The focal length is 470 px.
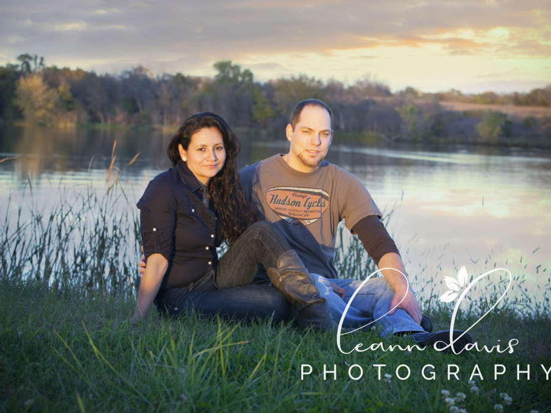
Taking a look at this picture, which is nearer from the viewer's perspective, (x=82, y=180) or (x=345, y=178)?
(x=345, y=178)

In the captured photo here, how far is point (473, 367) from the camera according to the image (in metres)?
2.26

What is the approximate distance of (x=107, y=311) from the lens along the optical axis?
2.82 m

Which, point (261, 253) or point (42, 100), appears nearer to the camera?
point (261, 253)

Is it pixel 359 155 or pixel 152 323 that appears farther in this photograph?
pixel 359 155

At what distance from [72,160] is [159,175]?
509 inches

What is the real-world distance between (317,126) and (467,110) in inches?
1506

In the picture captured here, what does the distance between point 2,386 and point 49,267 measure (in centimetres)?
252

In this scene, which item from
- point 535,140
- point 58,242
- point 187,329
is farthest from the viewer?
point 535,140

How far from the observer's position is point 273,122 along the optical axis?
129 ft

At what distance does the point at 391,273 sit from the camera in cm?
290

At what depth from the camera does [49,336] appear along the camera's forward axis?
206cm

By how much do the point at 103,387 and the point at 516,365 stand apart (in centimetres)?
195

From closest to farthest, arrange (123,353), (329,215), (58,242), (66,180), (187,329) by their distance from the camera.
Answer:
(123,353)
(187,329)
(329,215)
(58,242)
(66,180)

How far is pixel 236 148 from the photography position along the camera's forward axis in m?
2.96

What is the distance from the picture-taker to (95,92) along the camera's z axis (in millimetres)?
38486

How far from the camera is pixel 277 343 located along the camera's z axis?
2189 millimetres

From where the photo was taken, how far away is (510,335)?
309cm

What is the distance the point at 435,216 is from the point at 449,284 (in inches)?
239

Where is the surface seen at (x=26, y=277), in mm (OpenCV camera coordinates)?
(-2161, 620, 3987)

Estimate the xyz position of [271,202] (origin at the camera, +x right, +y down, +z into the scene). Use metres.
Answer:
(-0.03, -0.03, 3.31)

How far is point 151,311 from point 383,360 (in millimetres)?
1343

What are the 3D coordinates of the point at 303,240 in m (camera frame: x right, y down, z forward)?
(0.19, 0.24, 3.23)
